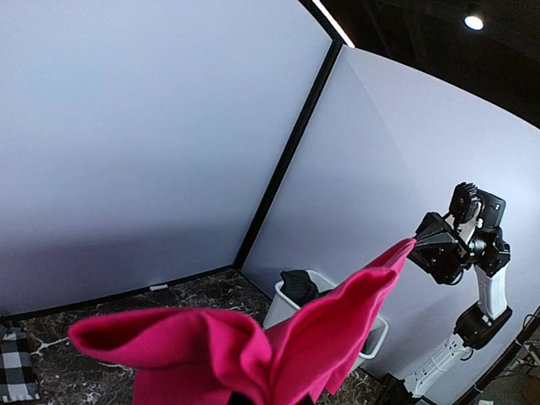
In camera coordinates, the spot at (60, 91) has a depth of 396mm.
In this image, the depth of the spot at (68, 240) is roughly 549mm.
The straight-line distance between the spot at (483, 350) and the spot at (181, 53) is 1179mm.
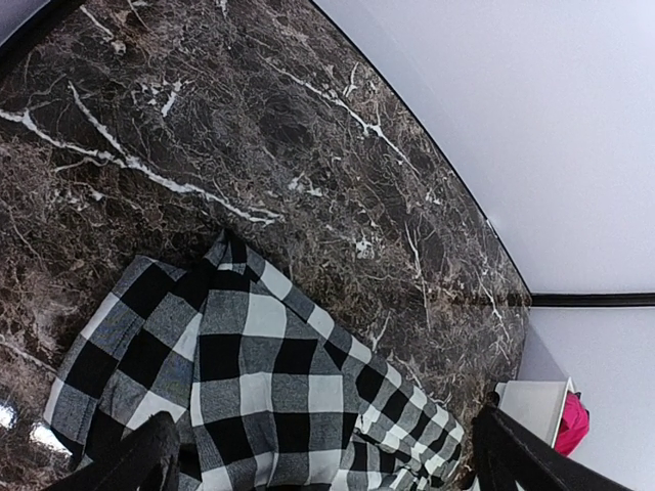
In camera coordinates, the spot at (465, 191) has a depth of 604mm.
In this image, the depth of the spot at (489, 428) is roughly 82mm.
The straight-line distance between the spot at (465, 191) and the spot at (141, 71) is 553mm.
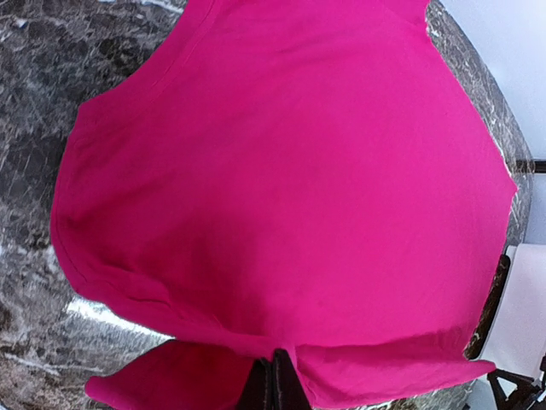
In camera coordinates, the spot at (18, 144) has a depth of 144mm.
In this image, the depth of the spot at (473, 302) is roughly 403mm.
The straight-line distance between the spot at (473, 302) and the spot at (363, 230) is 340mm.
